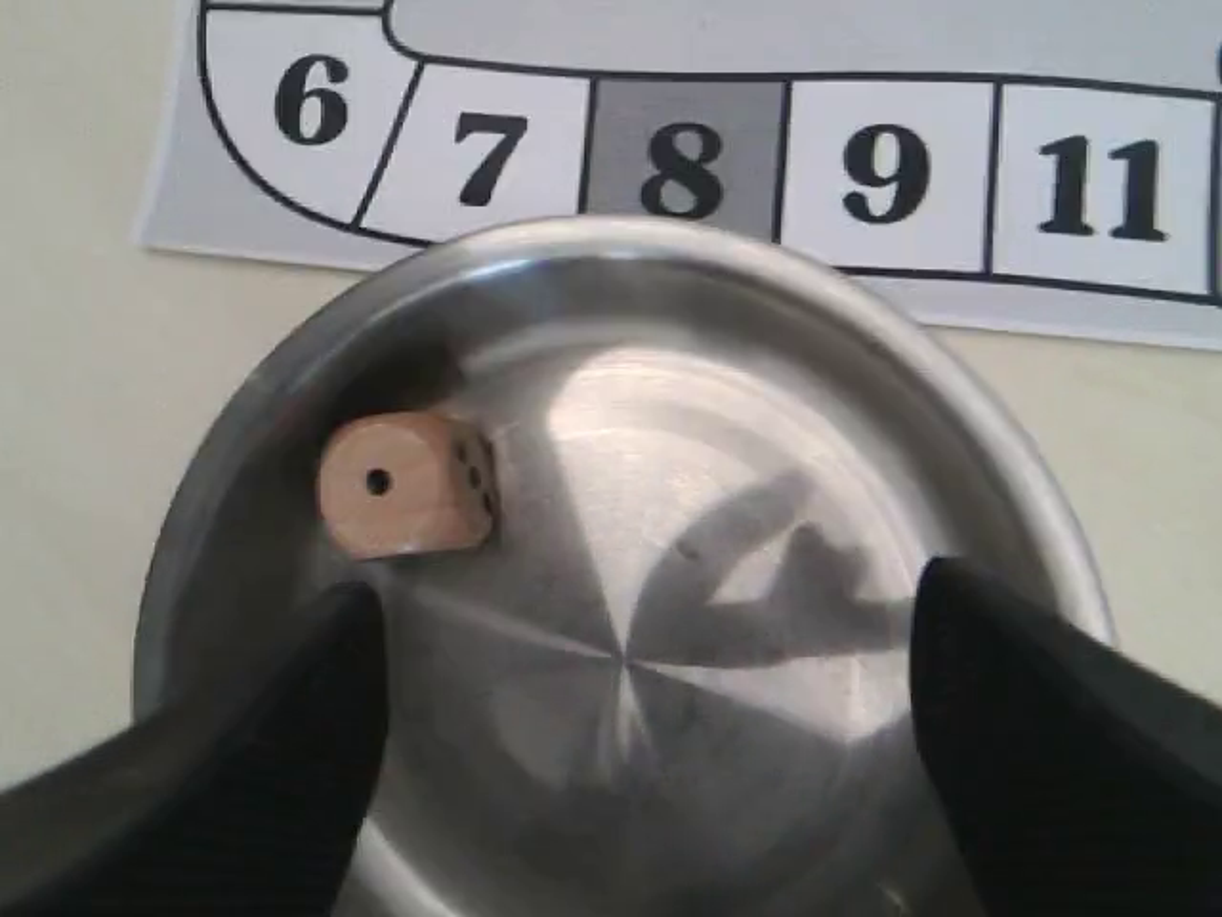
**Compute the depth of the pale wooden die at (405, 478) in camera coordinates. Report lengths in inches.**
7.6 inches

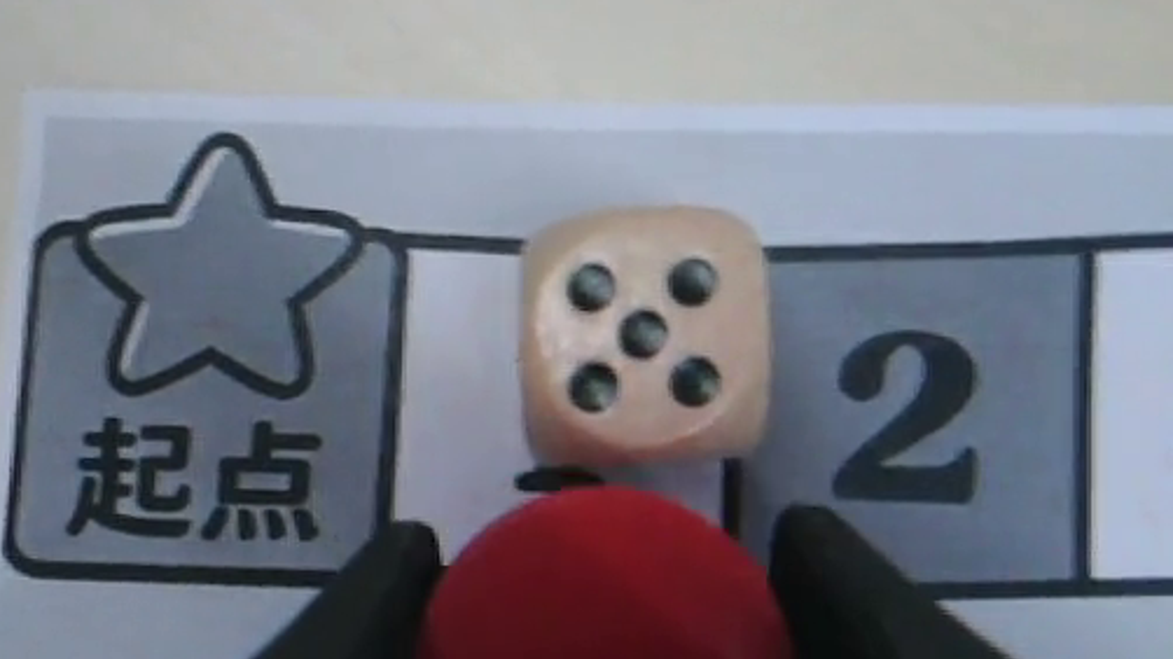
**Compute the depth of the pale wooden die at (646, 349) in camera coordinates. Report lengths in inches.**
5.1 inches

